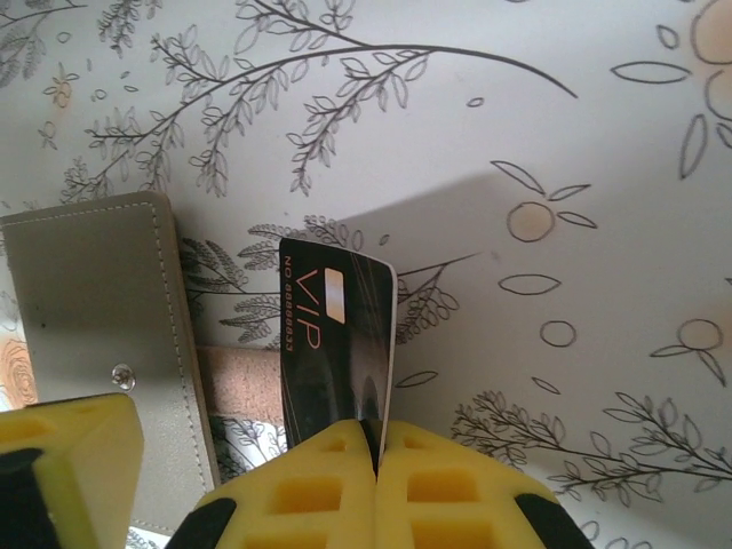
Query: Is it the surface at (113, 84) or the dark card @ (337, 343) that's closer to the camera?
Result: The dark card @ (337, 343).
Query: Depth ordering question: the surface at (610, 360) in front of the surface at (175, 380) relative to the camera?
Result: Yes.
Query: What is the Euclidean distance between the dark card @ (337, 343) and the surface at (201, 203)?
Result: About 60 millimeters.
